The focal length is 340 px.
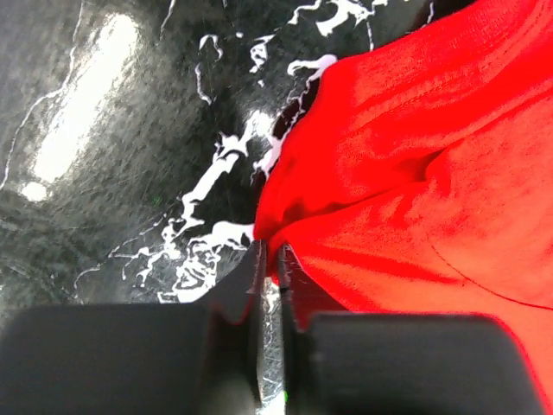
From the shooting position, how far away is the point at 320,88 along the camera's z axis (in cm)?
13.0

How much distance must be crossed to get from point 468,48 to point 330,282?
0.370ft

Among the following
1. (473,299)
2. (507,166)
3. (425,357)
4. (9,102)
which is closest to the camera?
(425,357)

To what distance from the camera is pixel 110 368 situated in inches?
1.20

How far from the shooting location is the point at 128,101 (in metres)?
0.117

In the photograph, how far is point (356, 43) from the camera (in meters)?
0.127

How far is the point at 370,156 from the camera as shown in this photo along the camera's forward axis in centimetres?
13.8

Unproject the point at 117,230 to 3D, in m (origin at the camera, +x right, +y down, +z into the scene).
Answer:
(-0.065, 0.008, 0.136)

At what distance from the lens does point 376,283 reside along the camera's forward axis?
0.167 m

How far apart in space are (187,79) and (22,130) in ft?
0.191

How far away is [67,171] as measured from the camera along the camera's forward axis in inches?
4.81

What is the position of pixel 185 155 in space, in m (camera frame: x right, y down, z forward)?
(-0.036, -0.021, 0.130)

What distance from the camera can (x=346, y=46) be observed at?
0.415 feet

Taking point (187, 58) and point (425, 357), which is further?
point (187, 58)

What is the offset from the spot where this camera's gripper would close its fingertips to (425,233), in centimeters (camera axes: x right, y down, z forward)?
(7.2, -0.9, 1.0)

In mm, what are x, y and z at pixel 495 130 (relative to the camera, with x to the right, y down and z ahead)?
(96, -35, 147)

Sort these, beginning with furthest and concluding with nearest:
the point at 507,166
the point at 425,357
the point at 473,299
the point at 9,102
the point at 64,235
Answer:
the point at 473,299
the point at 507,166
the point at 64,235
the point at 9,102
the point at 425,357

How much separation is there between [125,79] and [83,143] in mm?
28

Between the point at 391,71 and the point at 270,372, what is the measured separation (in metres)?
0.165

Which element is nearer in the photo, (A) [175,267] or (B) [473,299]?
(A) [175,267]

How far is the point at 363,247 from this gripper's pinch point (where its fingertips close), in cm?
4.2

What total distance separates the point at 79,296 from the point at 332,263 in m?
0.112

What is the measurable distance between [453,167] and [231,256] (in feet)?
0.350

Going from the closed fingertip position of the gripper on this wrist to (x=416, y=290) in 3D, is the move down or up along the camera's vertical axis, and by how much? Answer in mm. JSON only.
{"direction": "down", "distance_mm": 22}

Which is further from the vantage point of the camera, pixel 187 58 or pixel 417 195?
pixel 417 195

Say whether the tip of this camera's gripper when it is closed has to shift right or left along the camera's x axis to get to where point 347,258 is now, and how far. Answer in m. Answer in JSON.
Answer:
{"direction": "right", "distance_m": 0.034}

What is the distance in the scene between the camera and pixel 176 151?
12.8 centimetres
